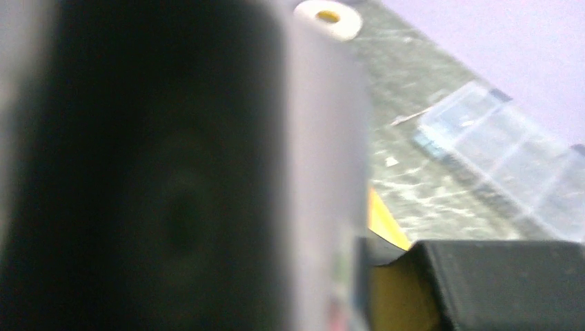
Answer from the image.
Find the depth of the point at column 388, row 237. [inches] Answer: 11.8 inches.
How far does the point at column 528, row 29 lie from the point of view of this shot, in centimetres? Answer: 43.0 centimetres.
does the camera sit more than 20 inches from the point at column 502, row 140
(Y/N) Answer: N.
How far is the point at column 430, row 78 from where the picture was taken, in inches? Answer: 18.9 inches.
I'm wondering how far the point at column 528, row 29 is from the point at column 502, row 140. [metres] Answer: 0.199 metres.
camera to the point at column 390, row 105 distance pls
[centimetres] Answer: 42.8 centimetres.
